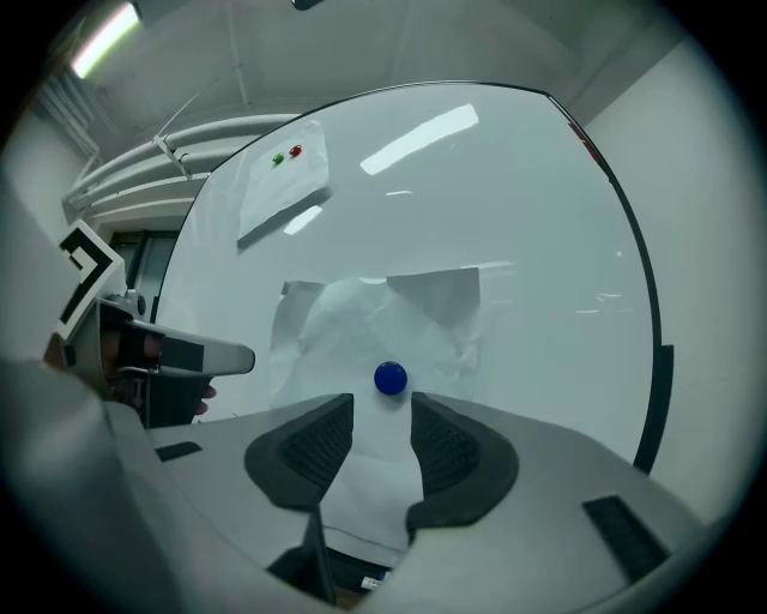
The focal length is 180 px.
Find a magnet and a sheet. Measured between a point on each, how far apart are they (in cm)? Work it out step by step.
Magnet: at (391, 380), depth ≈ 15.0 cm
Sheet: at (396, 311), depth ≈ 16.8 cm
Gap across the image ≈ 6.0 cm
Depth gap = 16.8 − 15.0 = 1.8 cm
Distance = √(gap across the image² + depth gap²) = √(6.0² + 1.8²) = 6.3 cm
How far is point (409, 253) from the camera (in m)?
0.18
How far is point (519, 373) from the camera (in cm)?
13.0
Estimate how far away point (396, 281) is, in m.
0.17
